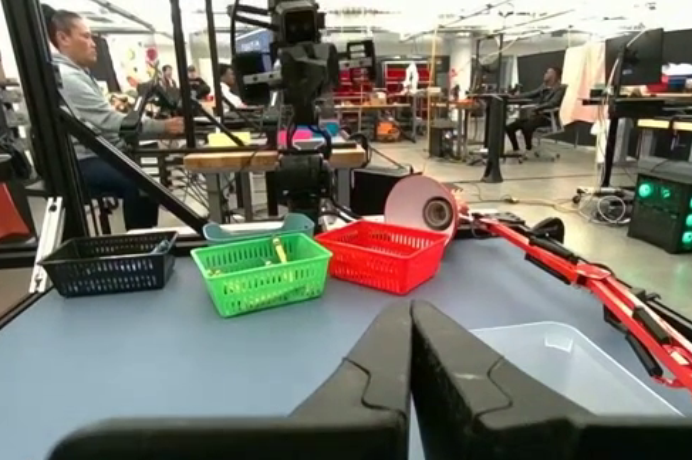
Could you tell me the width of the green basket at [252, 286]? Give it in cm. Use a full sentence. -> The estimated width of the green basket at [252, 286] is 14.0 centimetres.
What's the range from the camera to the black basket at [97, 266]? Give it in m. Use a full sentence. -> The distance from the camera to the black basket at [97, 266] is 0.580 metres.
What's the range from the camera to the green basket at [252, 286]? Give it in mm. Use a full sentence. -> From where the picture was taken, the green basket at [252, 286] is about 521 millimetres away.
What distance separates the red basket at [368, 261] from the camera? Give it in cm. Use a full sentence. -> Seen from the camera, the red basket at [368, 261] lies at a depth of 58.0 centimetres.
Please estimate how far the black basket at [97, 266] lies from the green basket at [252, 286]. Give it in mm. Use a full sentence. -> The vector from the black basket at [97, 266] to the green basket at [252, 286] has a length of 218 millimetres.
